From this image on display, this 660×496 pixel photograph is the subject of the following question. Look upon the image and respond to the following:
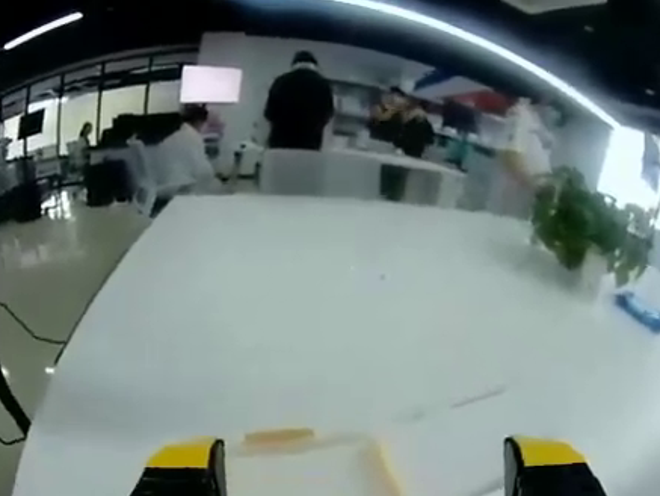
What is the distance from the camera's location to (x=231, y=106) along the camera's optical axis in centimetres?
385.2

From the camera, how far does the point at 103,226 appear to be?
2.730m

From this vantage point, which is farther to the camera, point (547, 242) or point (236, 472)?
point (547, 242)

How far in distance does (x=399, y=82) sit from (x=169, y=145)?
11.957 ft

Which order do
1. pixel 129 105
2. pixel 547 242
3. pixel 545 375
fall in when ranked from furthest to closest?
pixel 129 105, pixel 547 242, pixel 545 375

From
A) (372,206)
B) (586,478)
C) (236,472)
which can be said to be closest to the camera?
(586,478)

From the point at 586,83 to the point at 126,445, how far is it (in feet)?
18.708

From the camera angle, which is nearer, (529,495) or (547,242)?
(529,495)

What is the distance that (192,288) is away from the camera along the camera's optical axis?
48.8cm

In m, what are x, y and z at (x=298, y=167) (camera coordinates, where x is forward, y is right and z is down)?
(1.073, -0.110, -0.276)

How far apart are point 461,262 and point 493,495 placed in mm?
572

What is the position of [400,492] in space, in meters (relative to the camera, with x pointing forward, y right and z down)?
(0.207, 0.055, 0.201)

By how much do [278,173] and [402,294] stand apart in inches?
27.20

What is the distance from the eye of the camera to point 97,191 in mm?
2944

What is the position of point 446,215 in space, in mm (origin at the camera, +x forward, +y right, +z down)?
(1151, 431, -130)

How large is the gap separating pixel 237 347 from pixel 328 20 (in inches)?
181.99

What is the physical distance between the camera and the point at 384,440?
260 millimetres

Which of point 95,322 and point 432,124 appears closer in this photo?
point 95,322

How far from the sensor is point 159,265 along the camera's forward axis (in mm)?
552

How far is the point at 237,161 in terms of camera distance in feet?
8.942

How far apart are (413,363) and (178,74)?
4915 millimetres

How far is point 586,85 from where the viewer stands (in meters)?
3.238

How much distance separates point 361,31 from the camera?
377.4 cm
